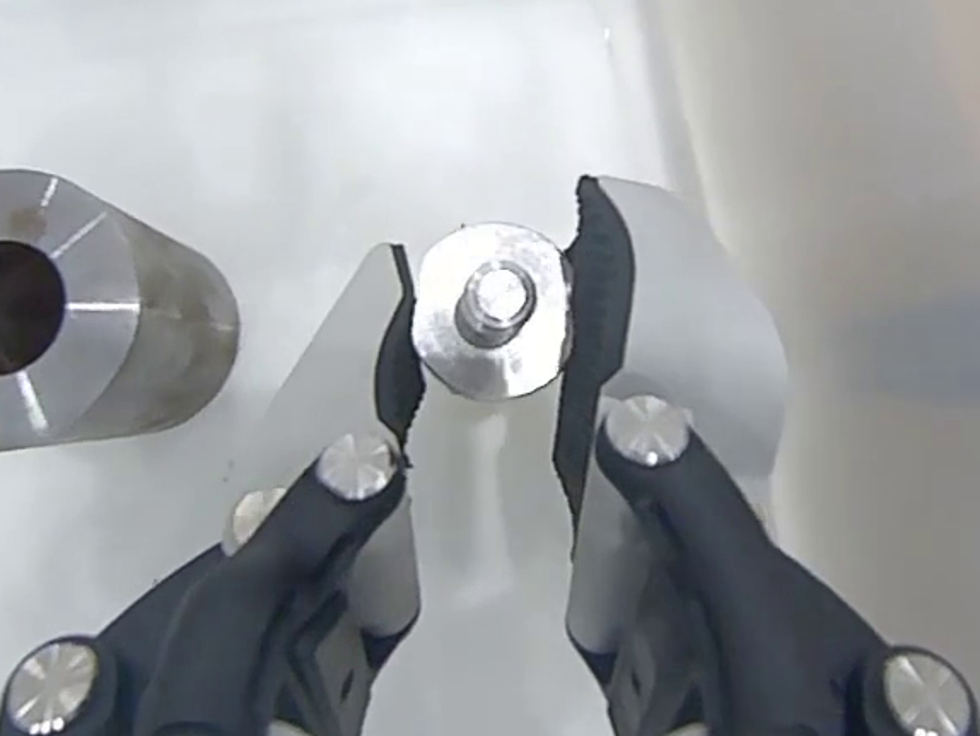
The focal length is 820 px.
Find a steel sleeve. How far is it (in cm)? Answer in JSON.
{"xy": [38, 328], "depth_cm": 11.2}
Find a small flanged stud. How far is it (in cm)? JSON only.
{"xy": [492, 315], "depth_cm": 11.4}
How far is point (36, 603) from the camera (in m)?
0.15
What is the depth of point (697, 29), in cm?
16.4
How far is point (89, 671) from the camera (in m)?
0.07
